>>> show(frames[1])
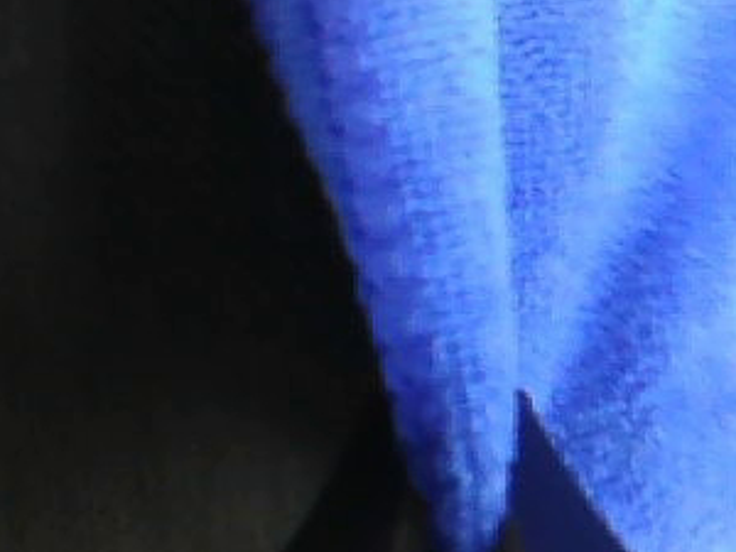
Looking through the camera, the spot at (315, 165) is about 4.9 in away.
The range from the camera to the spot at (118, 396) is 4.9 in.
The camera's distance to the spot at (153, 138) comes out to 4.7 in.
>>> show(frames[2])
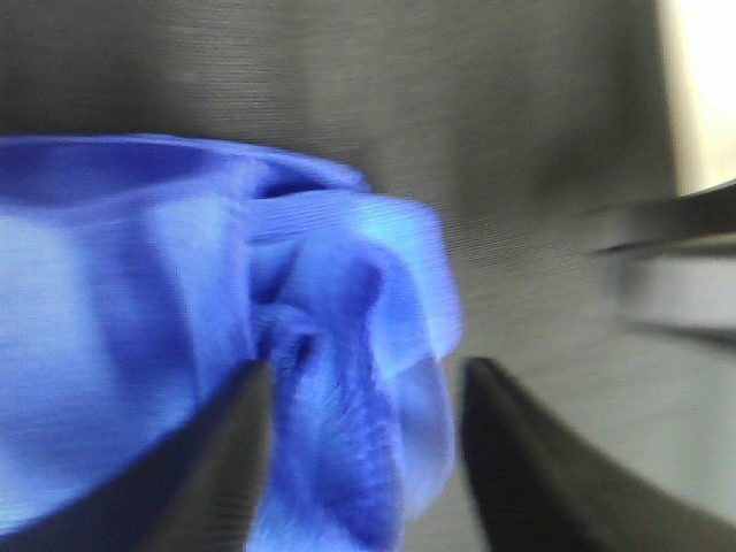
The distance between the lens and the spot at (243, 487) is 4.0 in.
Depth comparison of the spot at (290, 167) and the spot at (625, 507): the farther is the spot at (290, 167).
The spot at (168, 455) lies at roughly 3.2 in from the camera.
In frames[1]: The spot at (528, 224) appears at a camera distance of 5.1 in.
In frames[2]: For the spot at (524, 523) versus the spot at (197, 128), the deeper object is the spot at (197, 128).
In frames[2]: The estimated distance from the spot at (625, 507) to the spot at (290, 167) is 6.3 in.
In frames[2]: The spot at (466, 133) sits 10.1 in from the camera.
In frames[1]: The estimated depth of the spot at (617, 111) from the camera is 5.2 in.
